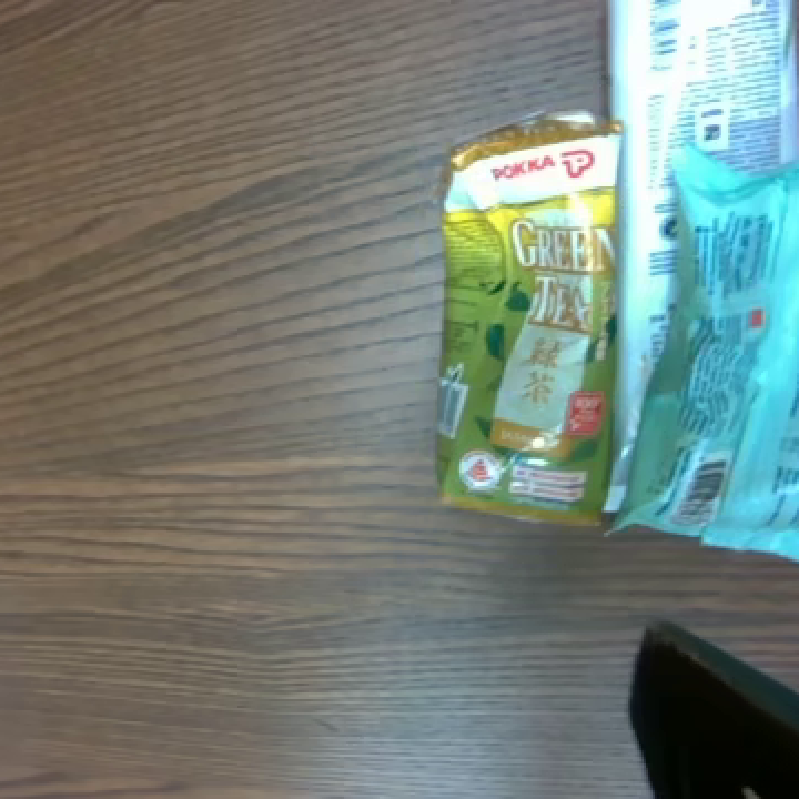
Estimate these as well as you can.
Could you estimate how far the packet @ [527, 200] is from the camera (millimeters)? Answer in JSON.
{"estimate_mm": 223}

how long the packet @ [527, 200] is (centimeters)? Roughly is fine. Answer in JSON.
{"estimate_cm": 13}

